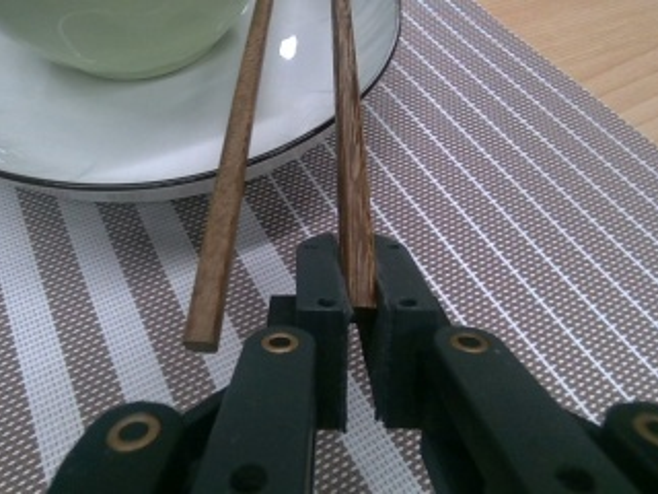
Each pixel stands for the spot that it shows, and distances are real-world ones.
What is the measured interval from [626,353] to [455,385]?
0.099 metres

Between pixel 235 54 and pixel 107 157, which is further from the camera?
pixel 235 54

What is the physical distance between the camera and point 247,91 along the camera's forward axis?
108 millimetres

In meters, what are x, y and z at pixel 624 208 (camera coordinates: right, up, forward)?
(0.104, 0.013, 0.163)

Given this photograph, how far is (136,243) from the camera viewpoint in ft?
0.458

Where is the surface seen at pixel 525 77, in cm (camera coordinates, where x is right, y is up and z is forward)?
(8.5, 7.3, 19.7)

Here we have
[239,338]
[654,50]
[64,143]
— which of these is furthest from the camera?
[654,50]

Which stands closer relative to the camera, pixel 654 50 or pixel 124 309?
pixel 124 309

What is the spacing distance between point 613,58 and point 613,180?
0.077m

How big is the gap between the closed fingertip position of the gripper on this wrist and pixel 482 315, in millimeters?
51

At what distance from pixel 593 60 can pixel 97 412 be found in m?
0.240

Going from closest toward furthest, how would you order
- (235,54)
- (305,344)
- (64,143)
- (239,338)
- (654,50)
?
(305,344)
(239,338)
(64,143)
(235,54)
(654,50)

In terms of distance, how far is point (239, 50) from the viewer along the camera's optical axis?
0.581 ft

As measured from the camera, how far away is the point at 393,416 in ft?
0.269

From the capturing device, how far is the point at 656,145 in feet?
0.597

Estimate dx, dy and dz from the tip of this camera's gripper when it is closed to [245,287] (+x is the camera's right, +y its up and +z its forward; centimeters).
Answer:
(-2.8, -0.5, 2.1)

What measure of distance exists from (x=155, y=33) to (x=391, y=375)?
126 mm

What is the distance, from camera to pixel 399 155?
168mm

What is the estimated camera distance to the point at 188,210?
14.8cm

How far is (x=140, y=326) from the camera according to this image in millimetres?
126

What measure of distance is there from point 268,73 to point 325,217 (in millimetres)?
68

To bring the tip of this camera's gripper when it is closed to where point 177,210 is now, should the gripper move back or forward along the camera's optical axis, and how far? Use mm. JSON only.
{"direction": "forward", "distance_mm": 33}

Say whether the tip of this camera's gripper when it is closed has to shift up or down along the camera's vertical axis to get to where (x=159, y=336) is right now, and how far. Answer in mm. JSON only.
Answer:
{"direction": "down", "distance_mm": 18}

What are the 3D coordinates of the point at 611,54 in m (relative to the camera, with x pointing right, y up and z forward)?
(0.129, 0.088, 0.211)

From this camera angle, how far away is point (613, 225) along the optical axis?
15.9cm

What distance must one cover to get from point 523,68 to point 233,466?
0.206 meters
